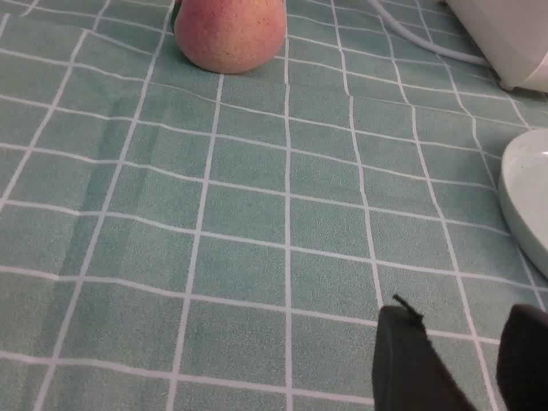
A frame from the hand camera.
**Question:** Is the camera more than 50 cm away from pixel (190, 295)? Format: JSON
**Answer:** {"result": false}

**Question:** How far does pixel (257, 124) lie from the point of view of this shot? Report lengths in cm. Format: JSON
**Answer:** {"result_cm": 33.0}

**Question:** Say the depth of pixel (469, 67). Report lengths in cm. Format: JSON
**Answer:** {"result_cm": 48.5}

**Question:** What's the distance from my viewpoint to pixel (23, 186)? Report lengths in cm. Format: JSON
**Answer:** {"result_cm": 23.9}

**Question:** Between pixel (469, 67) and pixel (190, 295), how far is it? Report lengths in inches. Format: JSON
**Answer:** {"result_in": 14.9}

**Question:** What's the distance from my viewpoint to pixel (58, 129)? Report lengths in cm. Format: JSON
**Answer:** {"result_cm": 27.1}

